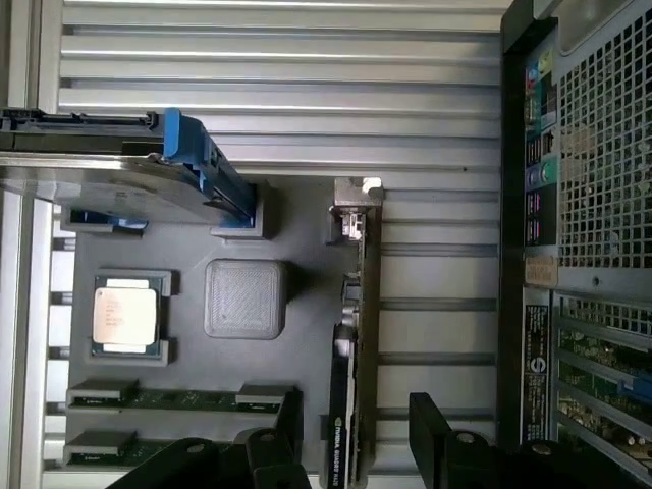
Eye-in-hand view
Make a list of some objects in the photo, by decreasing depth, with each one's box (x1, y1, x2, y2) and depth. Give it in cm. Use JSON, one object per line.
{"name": "gray plastic tray", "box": [69, 177, 357, 453], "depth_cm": 28.4}
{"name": "CPU processor", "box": [89, 269, 175, 365], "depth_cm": 27.0}
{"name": "green RAM module", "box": [70, 389, 280, 414], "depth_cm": 26.6}
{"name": "green RAM module", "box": [67, 439, 173, 468], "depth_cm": 26.4}
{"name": "computer case", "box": [497, 0, 652, 485], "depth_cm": 24.9}
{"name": "gray square plastic block", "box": [204, 260, 286, 340], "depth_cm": 14.4}

